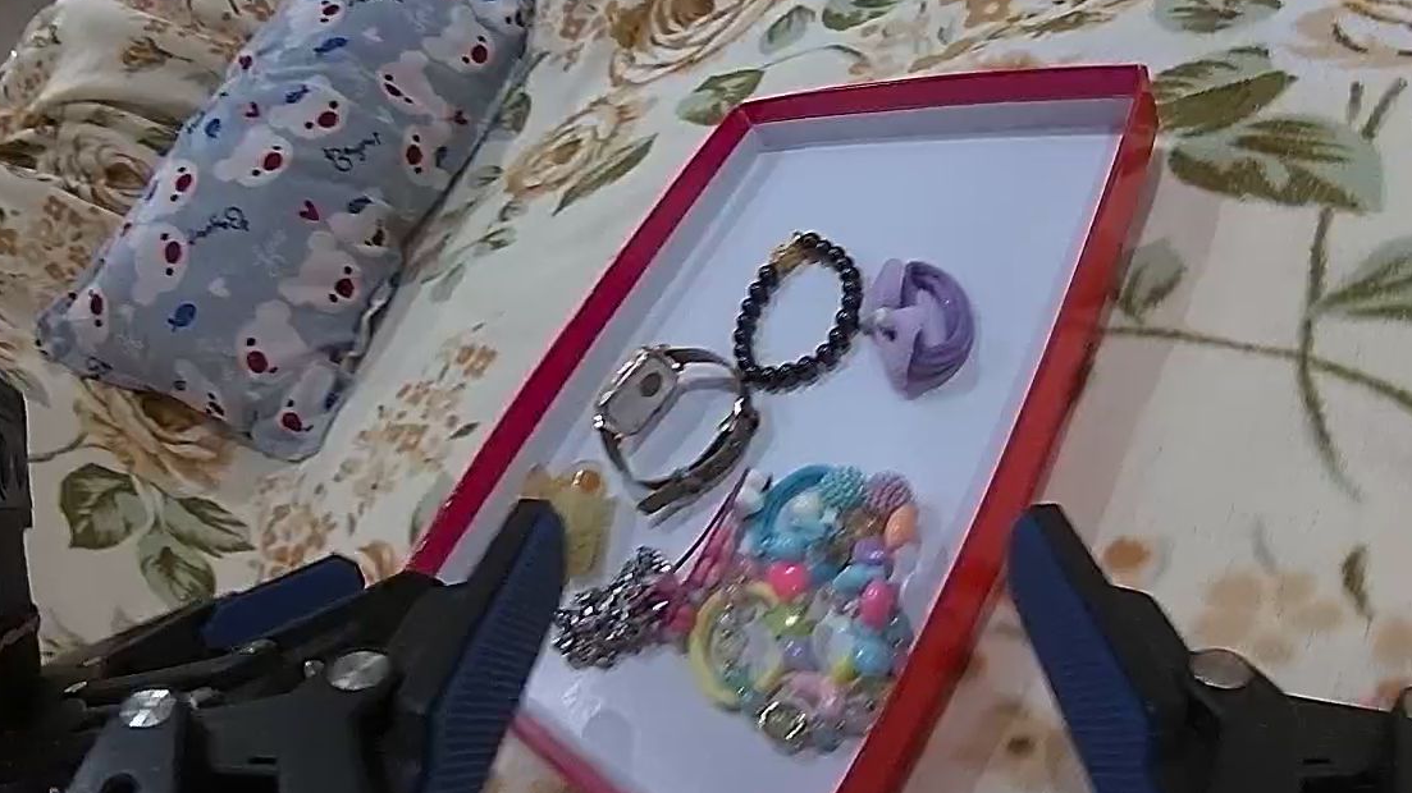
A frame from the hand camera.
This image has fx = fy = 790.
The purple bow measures 34 millimetres across.
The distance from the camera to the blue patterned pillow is 537 millimetres.
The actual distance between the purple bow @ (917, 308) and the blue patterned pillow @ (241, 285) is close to 563 millimetres.
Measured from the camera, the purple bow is 246 millimetres away.
